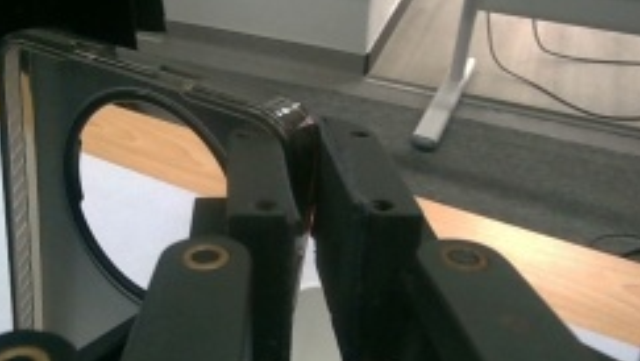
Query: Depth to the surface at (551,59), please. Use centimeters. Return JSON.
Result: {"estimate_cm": 194.7}
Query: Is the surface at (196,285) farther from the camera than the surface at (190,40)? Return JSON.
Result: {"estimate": false}
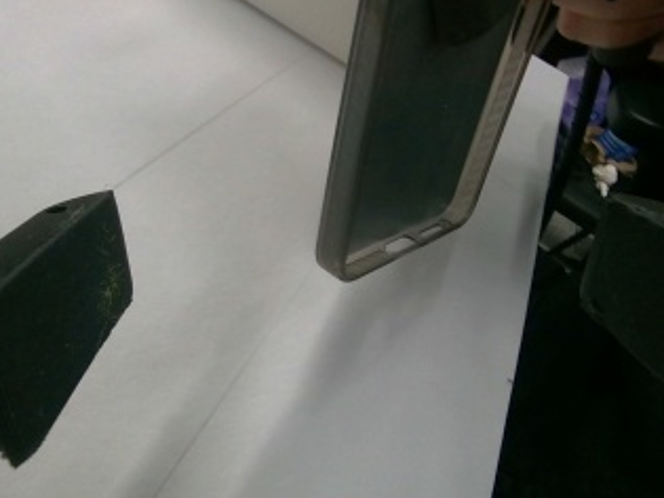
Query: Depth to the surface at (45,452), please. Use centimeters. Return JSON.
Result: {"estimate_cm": 13.6}
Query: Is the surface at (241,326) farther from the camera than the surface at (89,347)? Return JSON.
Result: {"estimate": true}
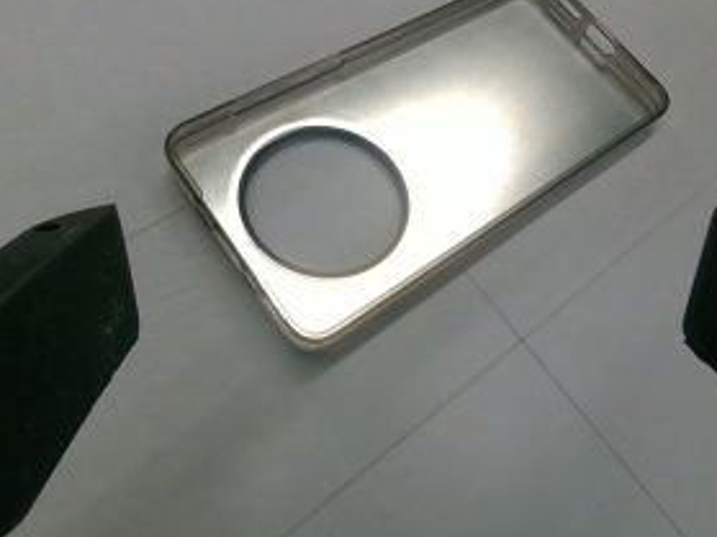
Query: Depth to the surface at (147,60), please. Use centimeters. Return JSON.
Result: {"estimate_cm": 18.8}
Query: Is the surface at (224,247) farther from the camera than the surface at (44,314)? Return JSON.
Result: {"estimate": true}
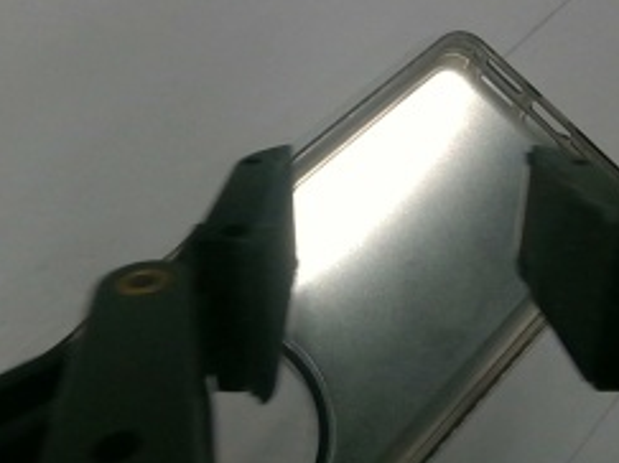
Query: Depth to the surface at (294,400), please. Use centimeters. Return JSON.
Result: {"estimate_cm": 14.3}
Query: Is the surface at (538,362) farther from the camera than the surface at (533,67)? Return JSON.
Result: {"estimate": false}
